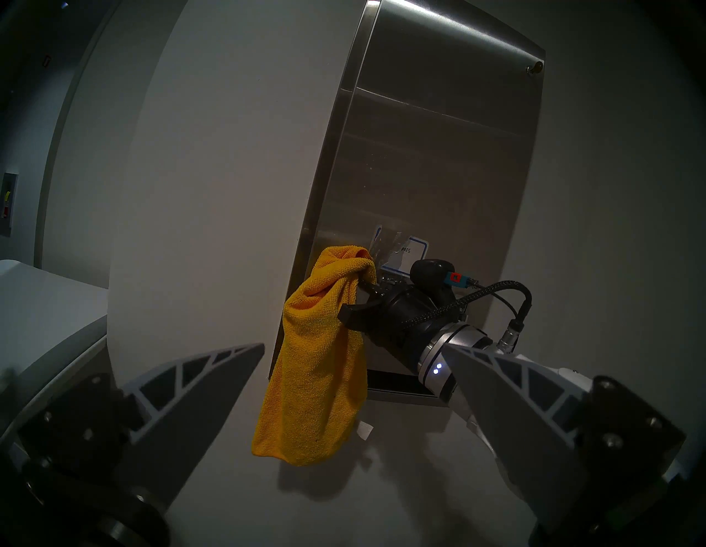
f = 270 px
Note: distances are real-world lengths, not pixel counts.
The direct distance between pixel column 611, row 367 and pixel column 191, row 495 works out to 1060 mm.
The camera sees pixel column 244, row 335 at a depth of 412 mm.
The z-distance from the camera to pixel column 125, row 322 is 379 mm.
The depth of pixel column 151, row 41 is 508 mm.
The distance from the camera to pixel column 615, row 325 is 567 mm.
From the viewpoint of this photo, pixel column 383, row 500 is 520 mm away.
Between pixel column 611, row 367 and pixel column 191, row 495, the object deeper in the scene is pixel column 611, row 367.
